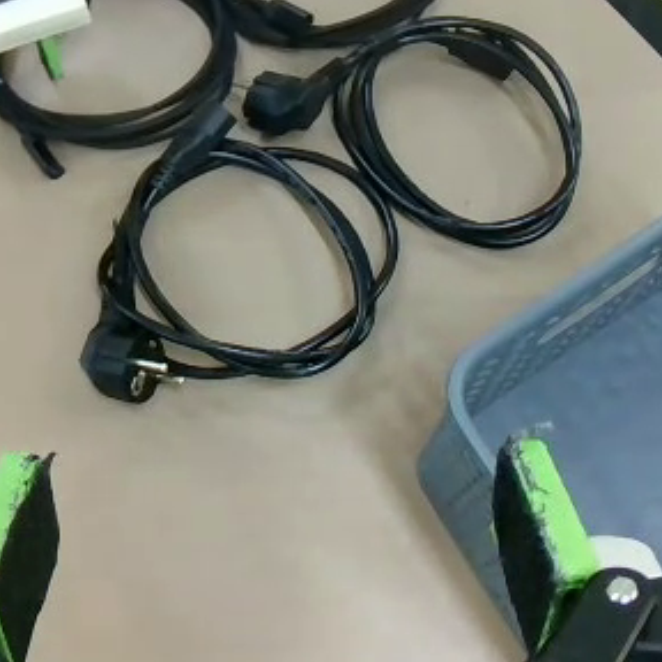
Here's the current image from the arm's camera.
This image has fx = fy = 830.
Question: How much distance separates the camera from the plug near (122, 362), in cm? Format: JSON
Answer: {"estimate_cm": 40.1}

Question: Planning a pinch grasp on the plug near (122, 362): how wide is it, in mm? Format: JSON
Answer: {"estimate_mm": 42}

